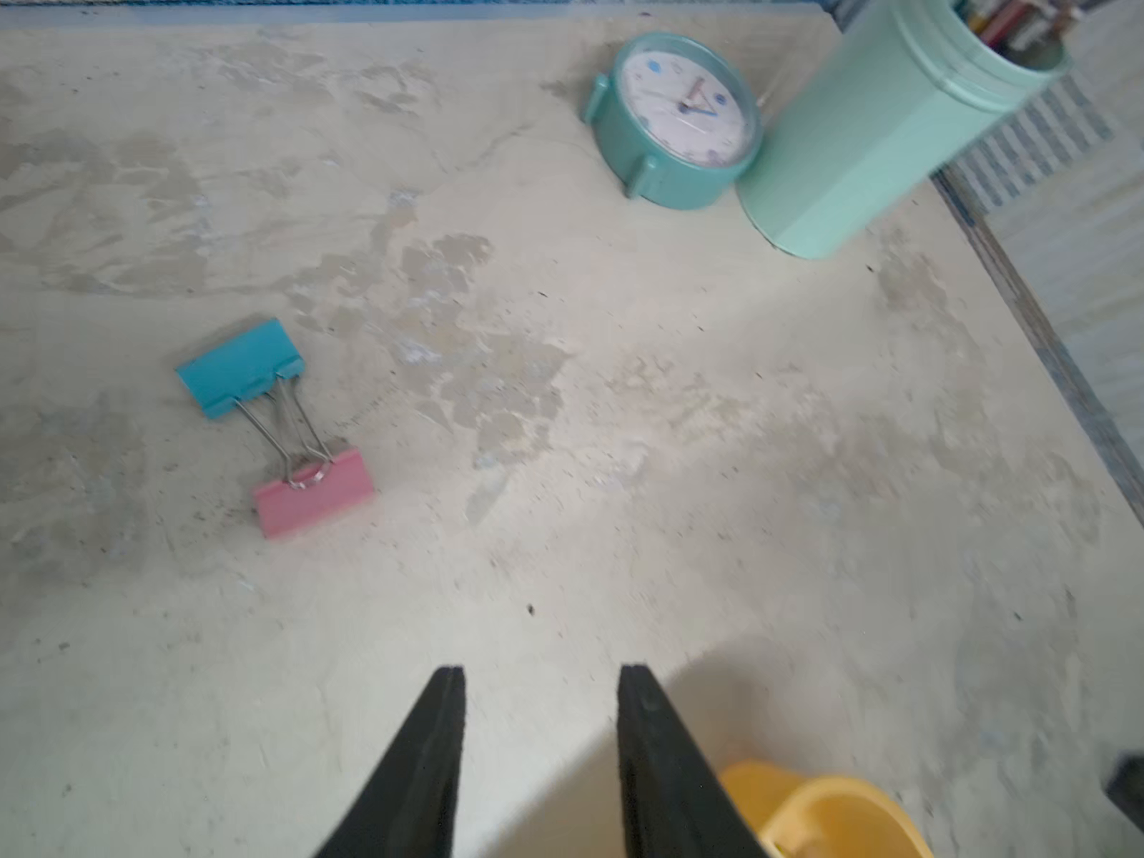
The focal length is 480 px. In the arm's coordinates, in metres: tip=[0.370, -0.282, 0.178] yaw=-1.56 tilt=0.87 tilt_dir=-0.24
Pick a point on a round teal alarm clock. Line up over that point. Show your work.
Round teal alarm clock: pixel (670, 114)
Spot straight below the gripper: (456, 644)
Gap right in the picture ≈ 0.128 m
Gap up in the picture ≈ 0.330 m
Picture right, in the arm's axes = (cos(yaw), sin(yaw)) = (cos(-1.56), sin(-1.56)) = (0.011, -1.000)
Picture up, in the arm's axes = (-sin(yaw), cos(yaw)) = (1.000, 0.011)
Move = gap right × picture right + gap up × picture up = 0.128 × (0.011, -1.000) + 0.330 × (1.000, 0.011) = (0.331, -0.124) m
Target = tip + move = (0.370, -0.282) + (0.331, -0.124) = (0.701, -0.406) m
Distance to move = √(0.331² + (-0.124)²) = 0.353 m
Lined up before moving (within 0.02 m)? 0.353 ≥ 0.02, so no
